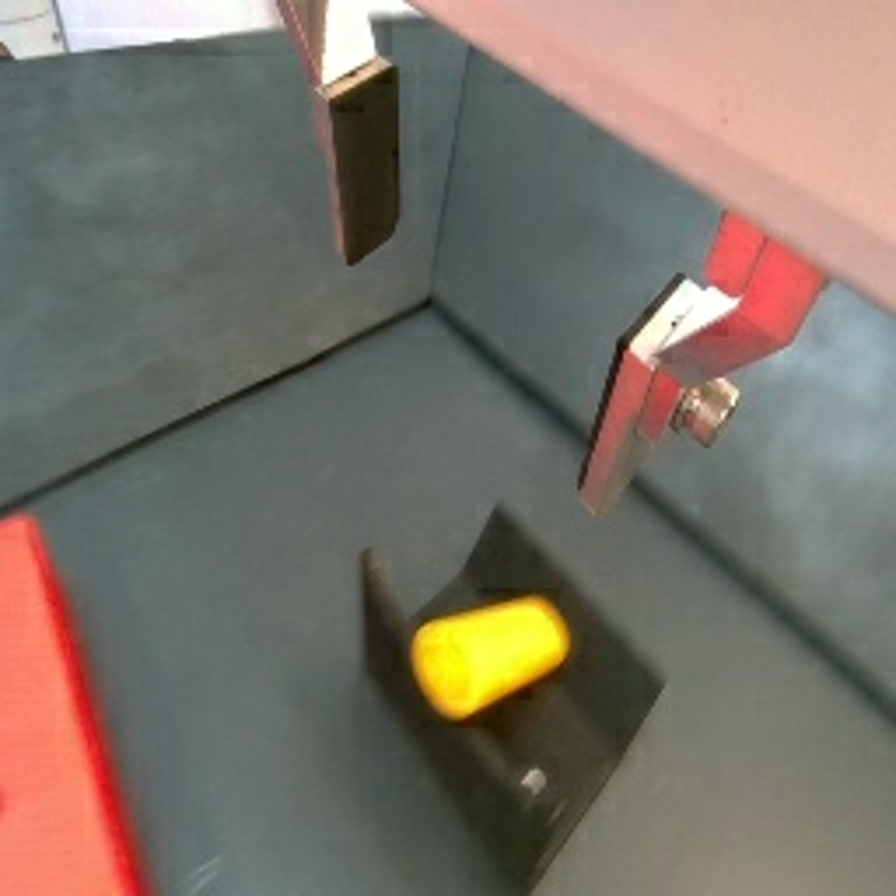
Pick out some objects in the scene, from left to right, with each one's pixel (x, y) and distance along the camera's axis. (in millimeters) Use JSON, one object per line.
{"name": "yellow cylinder", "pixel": [467, 663], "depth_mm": 223}
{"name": "black metal bracket", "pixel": [526, 771], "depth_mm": 273}

